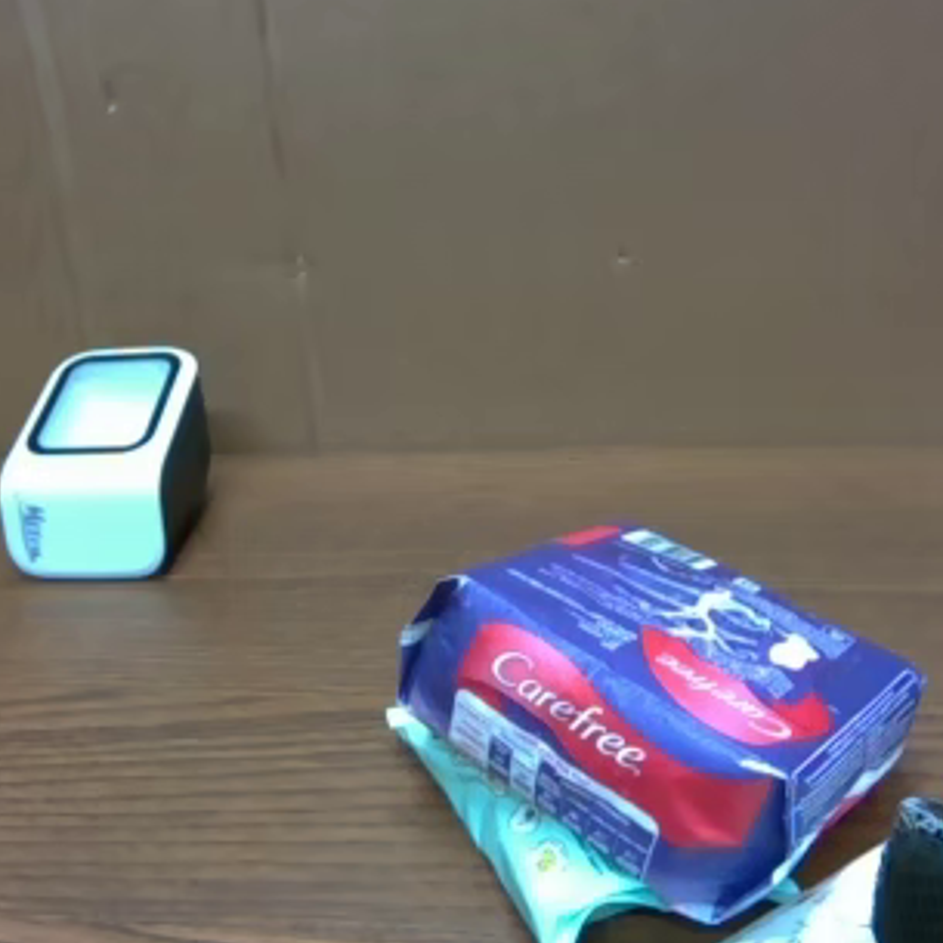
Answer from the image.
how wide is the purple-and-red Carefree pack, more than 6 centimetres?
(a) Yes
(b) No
(a) Yes
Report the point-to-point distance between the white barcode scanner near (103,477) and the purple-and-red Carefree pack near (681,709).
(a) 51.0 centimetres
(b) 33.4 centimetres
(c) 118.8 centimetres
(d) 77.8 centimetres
(b) 33.4 centimetres
